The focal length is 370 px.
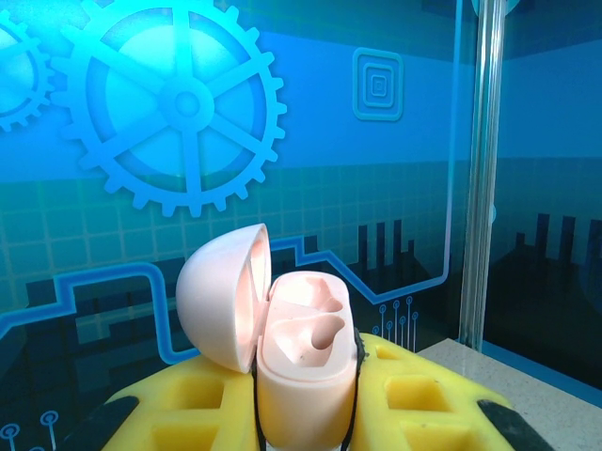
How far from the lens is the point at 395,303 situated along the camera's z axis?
724mm

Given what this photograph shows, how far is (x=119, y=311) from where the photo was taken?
45.5 centimetres

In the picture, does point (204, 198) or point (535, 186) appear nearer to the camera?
point (204, 198)

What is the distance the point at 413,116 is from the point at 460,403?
67.9 centimetres

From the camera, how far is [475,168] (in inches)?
30.43

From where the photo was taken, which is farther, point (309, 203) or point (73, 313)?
point (309, 203)

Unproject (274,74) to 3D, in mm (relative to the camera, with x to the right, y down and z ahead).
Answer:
(-38, -215, 522)

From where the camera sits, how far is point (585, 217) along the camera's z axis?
2.096 feet

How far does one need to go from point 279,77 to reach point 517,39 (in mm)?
496

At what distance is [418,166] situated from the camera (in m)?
0.70

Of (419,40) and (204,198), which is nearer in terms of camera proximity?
(204,198)

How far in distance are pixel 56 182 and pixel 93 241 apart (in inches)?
3.02

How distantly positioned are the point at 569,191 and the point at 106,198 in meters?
0.75

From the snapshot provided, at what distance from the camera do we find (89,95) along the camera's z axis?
407 mm

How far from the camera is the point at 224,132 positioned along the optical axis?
19.54 inches

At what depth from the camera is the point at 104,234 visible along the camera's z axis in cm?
43.5

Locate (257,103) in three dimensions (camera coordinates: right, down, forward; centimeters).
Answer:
(-6.2, -17.1, 51.5)
